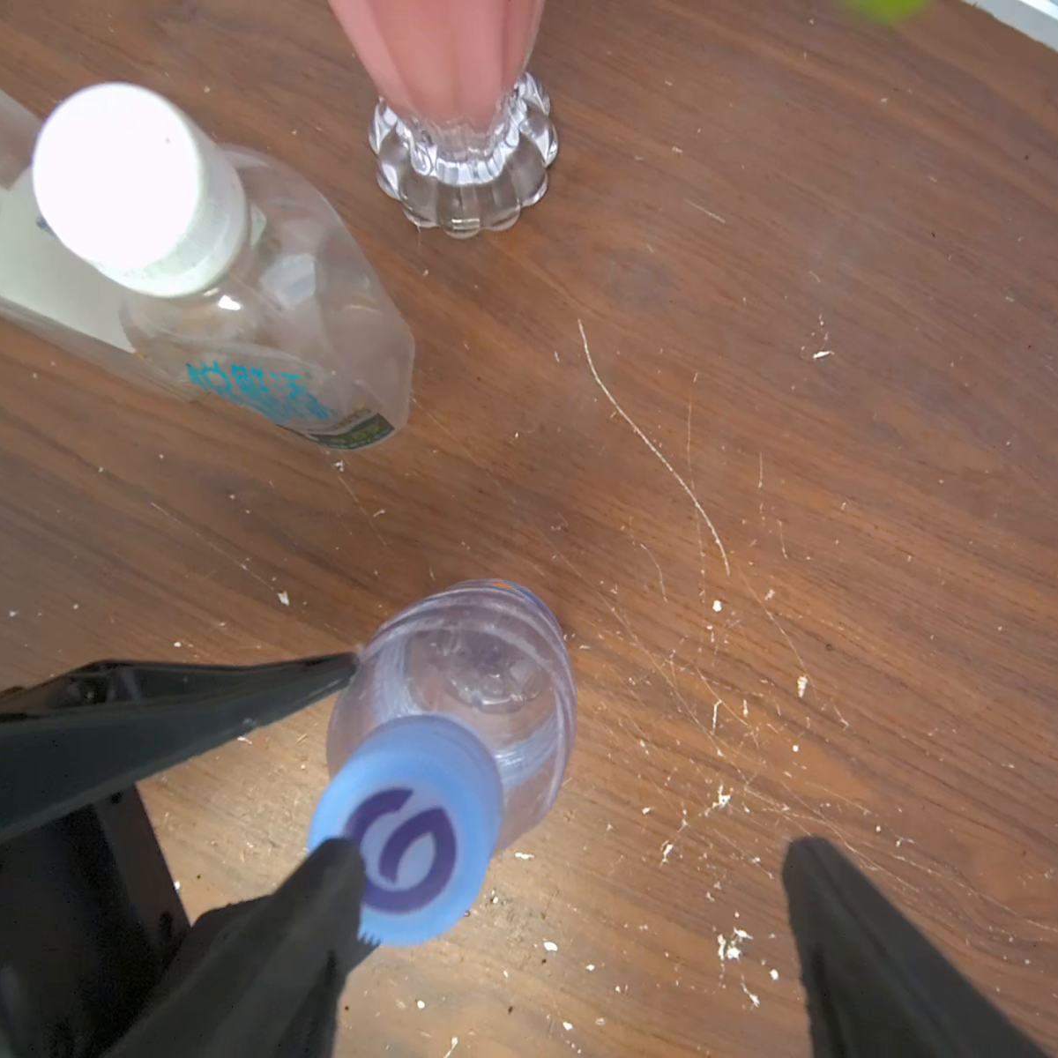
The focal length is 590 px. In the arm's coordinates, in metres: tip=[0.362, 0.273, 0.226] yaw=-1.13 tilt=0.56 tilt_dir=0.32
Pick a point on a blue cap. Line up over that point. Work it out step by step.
Blue cap: pixel (412, 799)
Spot straight below the gripper: (520, 681)
Gap right in the image: about -0.025 m
Gap up in the image: about 0.006 m (measured parallel to the ground, though from here the point appears below the landing spot)
Image right, in the arm's axes = (cos(yaw), sin(yaw)) = (cos(-1.13), sin(-1.13)) = (0.427, -0.904)
Image up, in the arm's axes = (-sin(yaw), cos(yaw)) = (0.904, 0.427)
Move = gap right * image right + gap up * image up = -0.025 * (0.427, -0.904) + 0.006 * (0.904, 0.427) = (-0.005, 0.025) m
New position = tip + move = (0.362, 0.273) + (-0.005, 0.025) = (0.357, 0.298) m
Distance to move = sqrt((-0.005)^2 + 0.025^2) = 0.025 m
Lined up already (within 0.02 m)? 0.025 >= 0.02, so no
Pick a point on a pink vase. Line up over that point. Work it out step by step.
Pink vase: pixel (459, 134)
Spot straight below the gripper: (520, 681)
Gap right in the image: about -0.032 m
Gap up in the image: about 0.224 m
Image right, in the arm's axes = (cos(yaw), sin(yaw)) = (cos(-1.13), sin(-1.13)) = (0.427, -0.904)
Image up, in the arm's axes = (-sin(yaw), cos(yaw)) = (0.904, 0.427)
Move = gap right * image right + gap up * image up = -0.032 * (0.427, -0.904) + 0.224 * (0.904, 0.427) = (0.189, 0.125) m
New position = tip + move = (0.362, 0.273) + (0.189, 0.125) = (0.551, 0.398) m
Distance to move = sqrt(0.189^2 + 0.125^2) = 0.227 m
Lined up already (within 0.02 m)? 0.227 >= 0.02, so no
